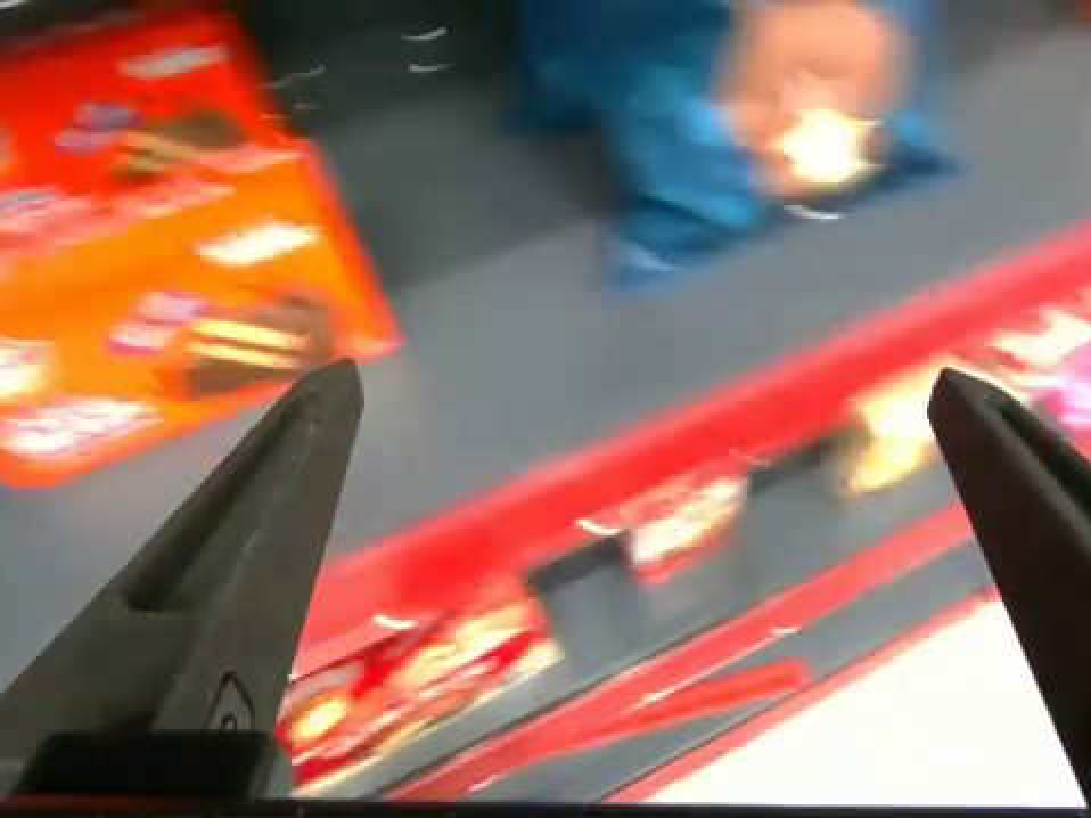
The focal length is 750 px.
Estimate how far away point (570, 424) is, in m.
0.352
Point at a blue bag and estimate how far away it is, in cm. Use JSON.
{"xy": [716, 115], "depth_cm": 34.1}
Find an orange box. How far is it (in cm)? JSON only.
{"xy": [101, 251], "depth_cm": 29.1}
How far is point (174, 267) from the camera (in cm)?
30.5
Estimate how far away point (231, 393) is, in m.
0.367
